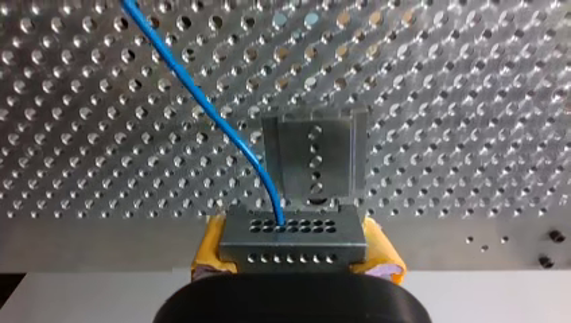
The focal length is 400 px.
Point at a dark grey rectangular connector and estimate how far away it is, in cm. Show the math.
Location: (318, 244)
Edges: (221, 239), (364, 239)
Size in the image = 364 - 221 = 143 px
Physical size ~ 4.0 cm
Depth = focal length * physical size / size in the image = 400 * 4.0 / 143 = 11.2 cm
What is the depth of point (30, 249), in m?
0.365
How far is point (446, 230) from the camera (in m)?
0.348
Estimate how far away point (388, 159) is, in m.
0.312
